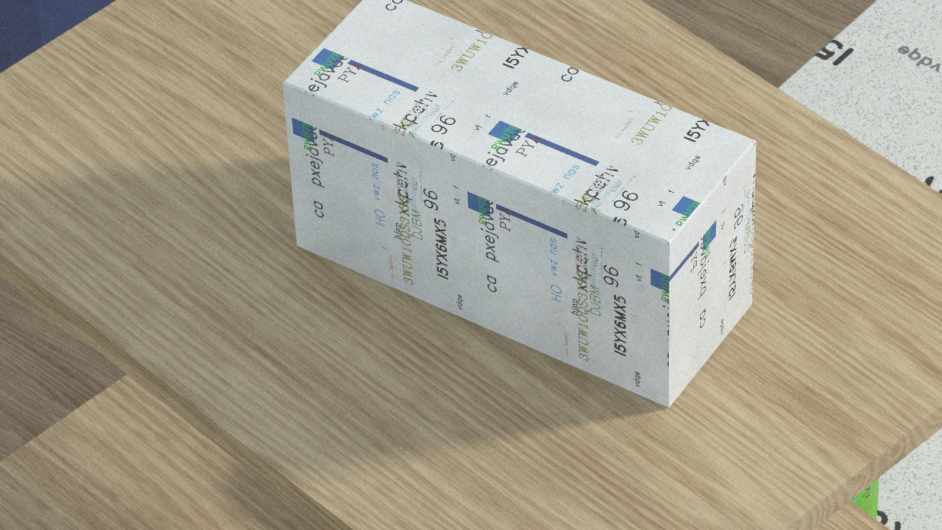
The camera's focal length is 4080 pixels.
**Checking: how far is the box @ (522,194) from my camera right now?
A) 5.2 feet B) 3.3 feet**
A

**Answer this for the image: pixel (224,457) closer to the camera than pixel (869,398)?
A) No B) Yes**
A

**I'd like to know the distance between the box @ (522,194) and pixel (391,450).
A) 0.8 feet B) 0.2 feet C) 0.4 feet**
C

